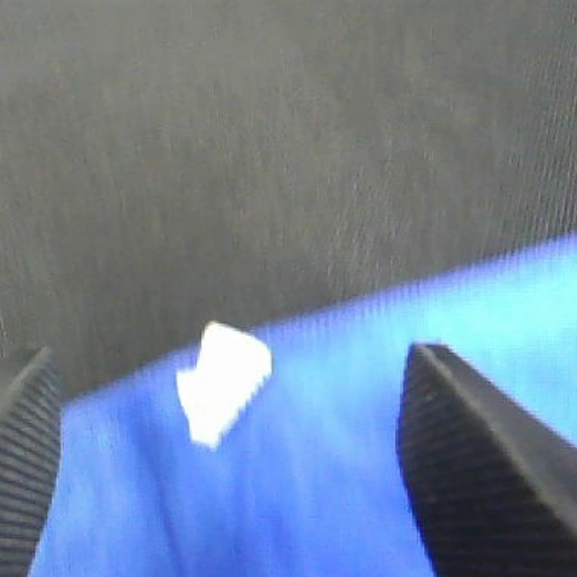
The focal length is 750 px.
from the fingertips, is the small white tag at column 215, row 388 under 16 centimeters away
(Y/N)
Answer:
Y.
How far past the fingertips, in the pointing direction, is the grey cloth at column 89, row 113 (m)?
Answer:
About 0.171 meters, forward only.
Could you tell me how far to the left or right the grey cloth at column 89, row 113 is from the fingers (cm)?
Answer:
4.9 centimeters to the left, approximately.
